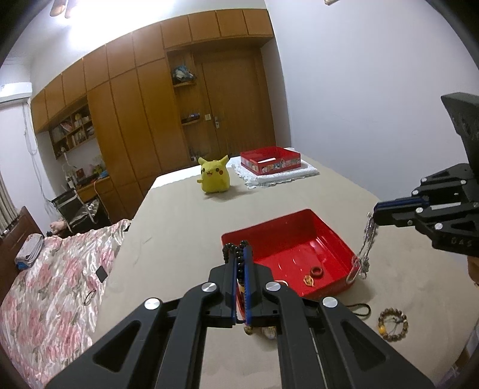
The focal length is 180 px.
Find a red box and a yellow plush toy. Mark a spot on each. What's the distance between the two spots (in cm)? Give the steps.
Red box: at (283, 159), depth ≈ 82.8 cm
Yellow plush toy: at (215, 177), depth ≈ 74.1 cm
Difference in the image plane ≈ 32.1 cm
Depth difference = 82.8 − 74.1 = 8.7 cm
Straight-line distance = √(difference in the image plane² + depth difference²) = √(32.1² + 8.7²) = 33.3 cm
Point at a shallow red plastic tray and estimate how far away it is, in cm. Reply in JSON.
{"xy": [292, 243], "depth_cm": 46.5}
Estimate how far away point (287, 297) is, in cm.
7.1
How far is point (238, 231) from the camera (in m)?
0.450
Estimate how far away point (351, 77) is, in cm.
90.3
